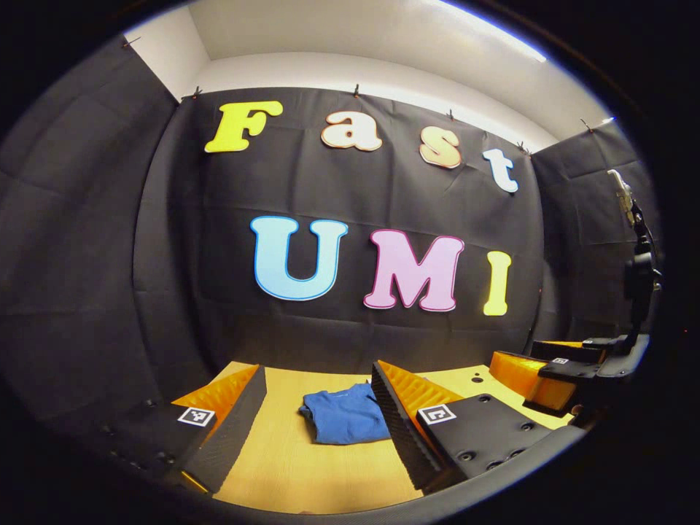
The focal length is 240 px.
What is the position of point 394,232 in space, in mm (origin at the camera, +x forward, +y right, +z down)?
(807, 160, -120)

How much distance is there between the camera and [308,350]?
79.1cm

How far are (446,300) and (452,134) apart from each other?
32.26 inches

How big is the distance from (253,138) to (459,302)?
1078 mm

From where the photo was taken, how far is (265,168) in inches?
28.62

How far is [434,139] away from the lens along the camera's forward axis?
0.823m

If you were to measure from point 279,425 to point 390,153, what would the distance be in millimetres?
1040

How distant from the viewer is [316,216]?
77.2 centimetres

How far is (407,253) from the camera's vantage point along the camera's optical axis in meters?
0.822

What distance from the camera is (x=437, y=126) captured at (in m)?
0.823

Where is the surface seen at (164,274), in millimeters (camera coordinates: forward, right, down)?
(622, -639, 44)

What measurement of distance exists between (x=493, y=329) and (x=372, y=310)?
24.39 inches

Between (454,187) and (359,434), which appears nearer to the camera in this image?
(359,434)

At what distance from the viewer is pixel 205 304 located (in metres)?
0.713

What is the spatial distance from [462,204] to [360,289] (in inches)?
22.24

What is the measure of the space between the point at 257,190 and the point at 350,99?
611mm

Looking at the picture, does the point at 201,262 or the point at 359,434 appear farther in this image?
the point at 201,262

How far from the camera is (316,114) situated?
2.438 ft

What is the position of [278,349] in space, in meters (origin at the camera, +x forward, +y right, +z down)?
(0.772, -0.252, 0.365)

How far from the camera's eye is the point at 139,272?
21.62 inches
